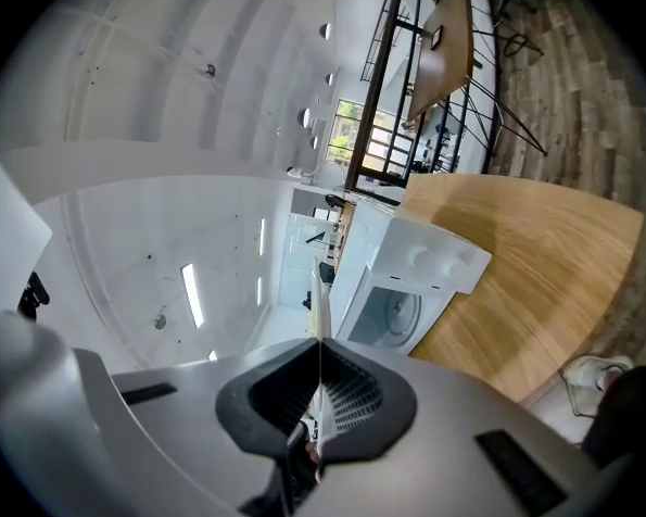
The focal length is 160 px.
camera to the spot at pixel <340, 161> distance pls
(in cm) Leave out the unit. 498.9
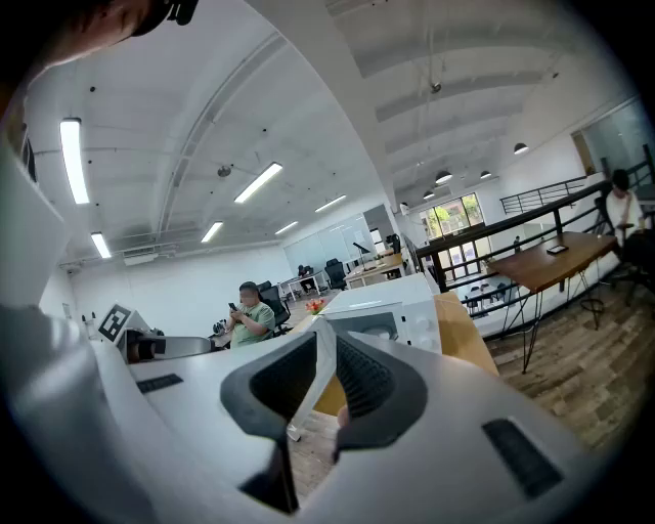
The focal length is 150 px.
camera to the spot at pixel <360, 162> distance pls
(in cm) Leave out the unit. 385.8
